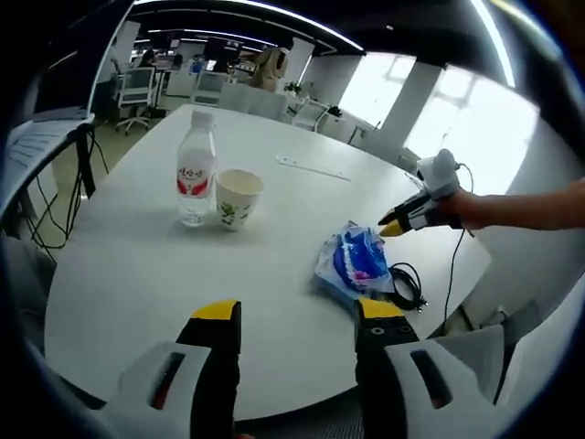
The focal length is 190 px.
The maximum extent of the paper cup at <237, 198> is roughly 9 cm.
The camera sees the paper cup at <237, 198> at a depth of 26 cm.
